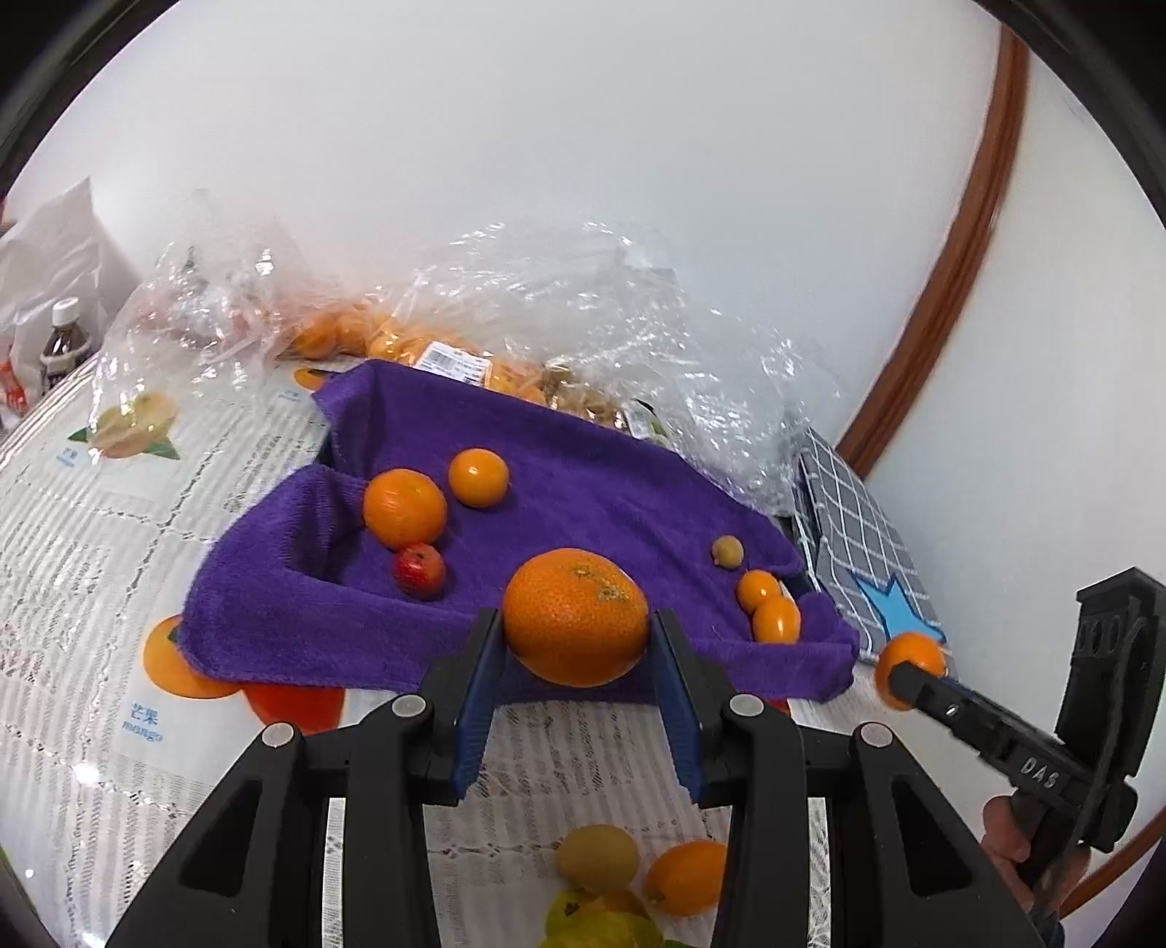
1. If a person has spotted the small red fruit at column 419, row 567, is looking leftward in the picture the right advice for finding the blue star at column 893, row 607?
No.
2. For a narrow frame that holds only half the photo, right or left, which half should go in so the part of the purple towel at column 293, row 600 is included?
Left.
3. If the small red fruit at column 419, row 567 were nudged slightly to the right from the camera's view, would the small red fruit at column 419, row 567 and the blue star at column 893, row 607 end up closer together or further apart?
Closer together.
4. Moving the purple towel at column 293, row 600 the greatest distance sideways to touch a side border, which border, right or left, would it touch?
Right.
